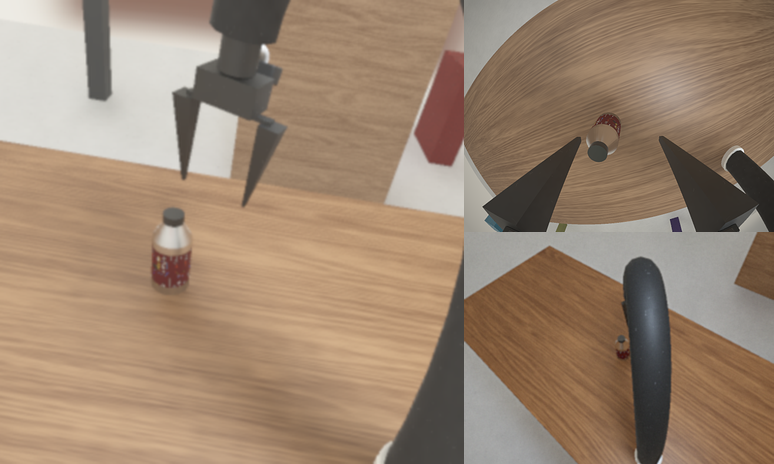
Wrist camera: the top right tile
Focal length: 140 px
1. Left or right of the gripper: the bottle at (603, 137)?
left
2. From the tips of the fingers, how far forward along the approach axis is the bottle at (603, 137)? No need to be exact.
~5 cm
